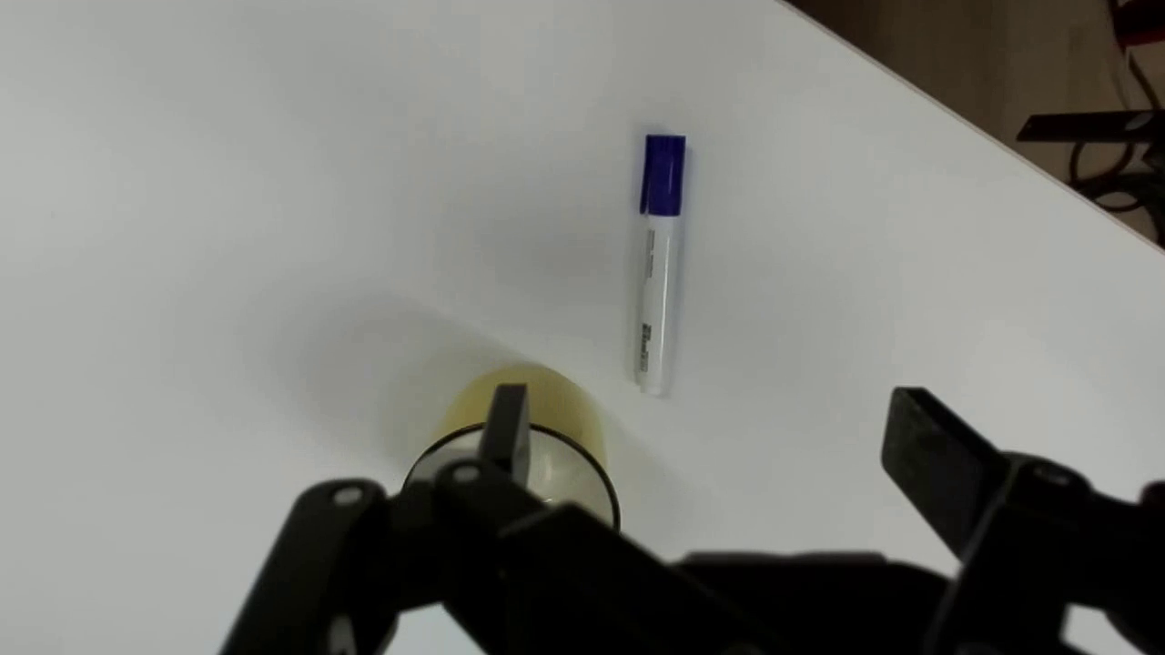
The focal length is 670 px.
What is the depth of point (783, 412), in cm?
36.4
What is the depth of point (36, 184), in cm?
33.0
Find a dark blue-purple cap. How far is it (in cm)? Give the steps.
Pixel: (661, 196)
Edge pixels: (659, 215), (665, 135)
Span in the image = sqrt((665 - 659)^2 + (215 - 135)^2) = 80 px
Actual span ≈ 3.7 cm
Depth = focal length * actual span / span in the image = 670 * 3.7 / 80 = 31.0 cm
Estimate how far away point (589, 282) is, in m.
0.343
